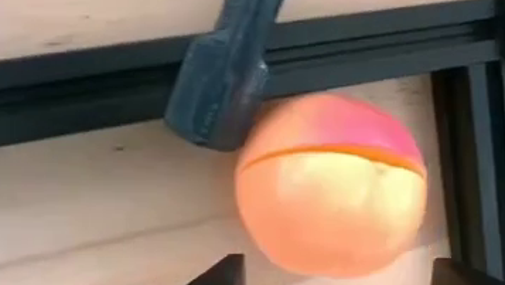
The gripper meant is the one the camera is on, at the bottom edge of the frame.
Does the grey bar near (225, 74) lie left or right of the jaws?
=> Left.
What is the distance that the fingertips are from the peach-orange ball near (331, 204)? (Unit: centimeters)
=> 1.7 centimeters.
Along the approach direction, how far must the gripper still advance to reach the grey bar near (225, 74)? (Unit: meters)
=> 0.021 meters.
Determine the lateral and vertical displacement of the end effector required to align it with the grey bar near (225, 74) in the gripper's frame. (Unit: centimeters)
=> Left: 2.6 centimeters and up: 4.4 centimeters.
